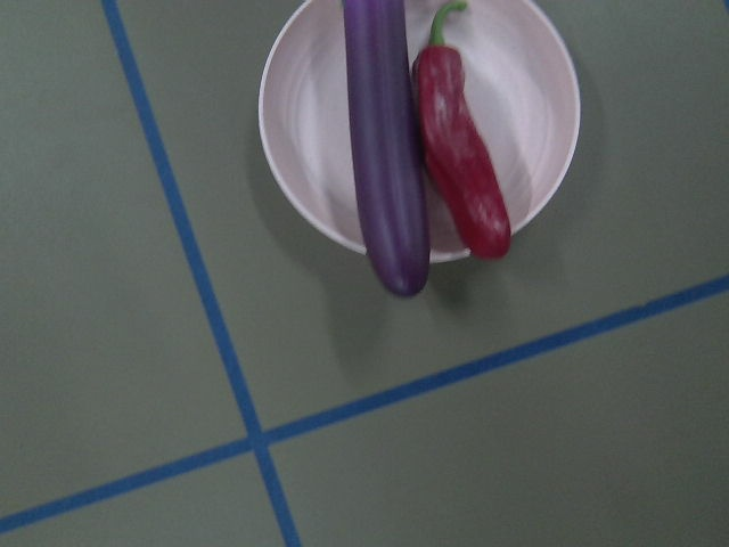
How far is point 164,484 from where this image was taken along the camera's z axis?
345mm

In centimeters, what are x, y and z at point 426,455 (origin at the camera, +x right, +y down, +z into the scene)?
(4.0, 11.7, 34.4)

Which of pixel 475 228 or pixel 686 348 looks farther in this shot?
pixel 686 348

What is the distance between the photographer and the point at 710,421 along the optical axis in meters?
0.342

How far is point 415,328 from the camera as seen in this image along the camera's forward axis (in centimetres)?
34.7

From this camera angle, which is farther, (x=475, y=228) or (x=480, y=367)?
(x=480, y=367)

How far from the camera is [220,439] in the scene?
346 millimetres

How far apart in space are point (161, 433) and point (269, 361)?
0.278ft

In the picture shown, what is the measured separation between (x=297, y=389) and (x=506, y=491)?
0.150m

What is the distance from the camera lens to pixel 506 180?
1.128 feet

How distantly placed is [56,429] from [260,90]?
258 millimetres

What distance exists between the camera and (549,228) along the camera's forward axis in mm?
349

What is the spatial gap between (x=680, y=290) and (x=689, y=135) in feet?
0.340

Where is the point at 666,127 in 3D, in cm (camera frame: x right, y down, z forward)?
(20.2, -9.9, 35.2)

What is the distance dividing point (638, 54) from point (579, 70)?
0.136 ft

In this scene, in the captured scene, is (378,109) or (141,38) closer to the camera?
(378,109)

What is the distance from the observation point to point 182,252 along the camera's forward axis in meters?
0.352

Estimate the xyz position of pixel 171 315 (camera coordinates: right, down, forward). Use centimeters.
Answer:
(-12.8, 2.6, 35.0)

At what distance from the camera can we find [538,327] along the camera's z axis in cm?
34.6

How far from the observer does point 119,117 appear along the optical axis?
1.176 feet
